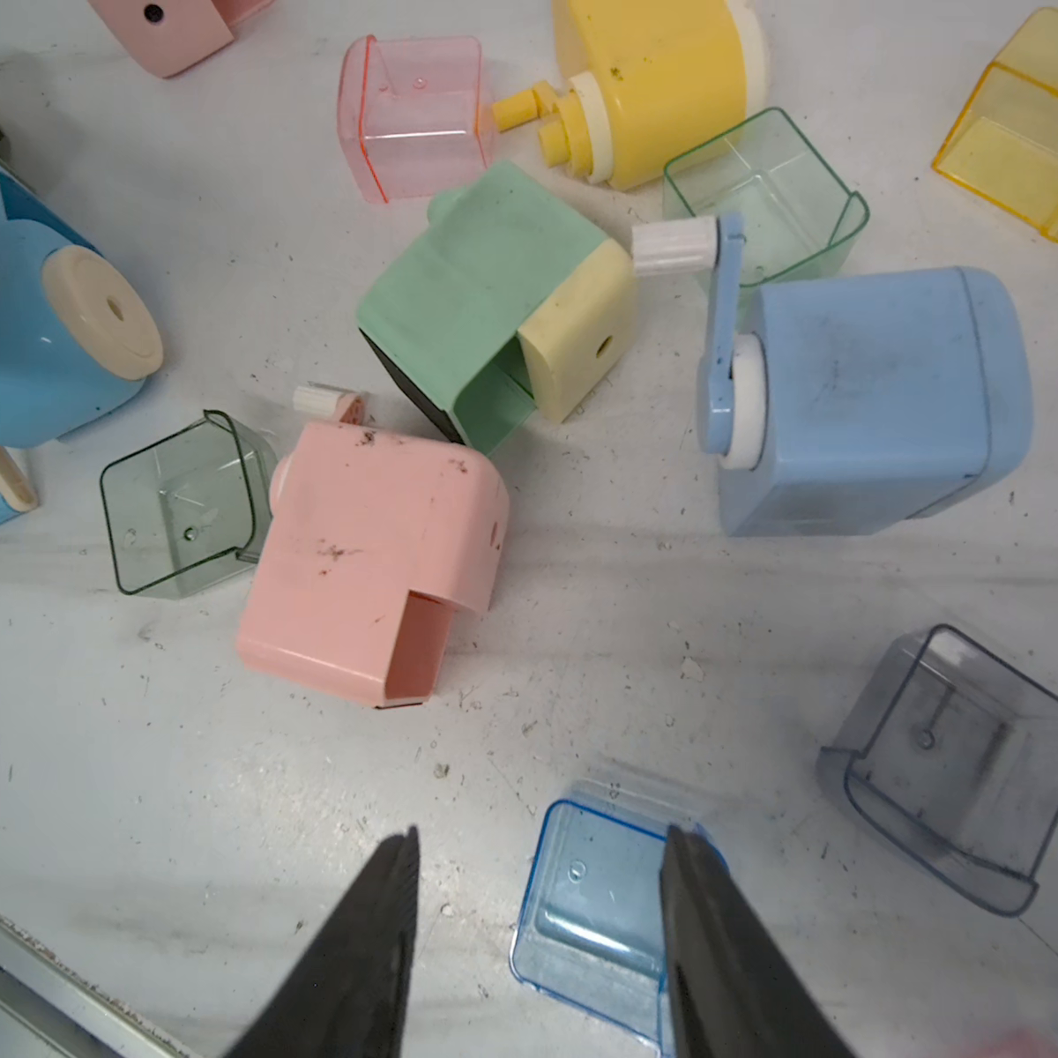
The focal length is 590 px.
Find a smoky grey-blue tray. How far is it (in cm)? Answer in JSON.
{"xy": [956, 769], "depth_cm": 19.6}
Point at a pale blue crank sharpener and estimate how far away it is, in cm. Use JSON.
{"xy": [874, 394], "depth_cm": 14.5}
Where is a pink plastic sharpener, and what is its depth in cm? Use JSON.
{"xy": [361, 551], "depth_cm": 17.6}
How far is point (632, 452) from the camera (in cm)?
23.0
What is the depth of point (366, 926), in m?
0.07
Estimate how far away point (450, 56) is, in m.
0.24
